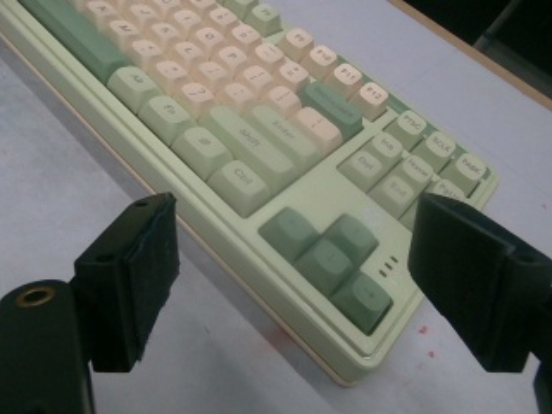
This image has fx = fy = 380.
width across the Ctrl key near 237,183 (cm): 2.3
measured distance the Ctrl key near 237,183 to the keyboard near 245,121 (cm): 4.3
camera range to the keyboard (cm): 18.1
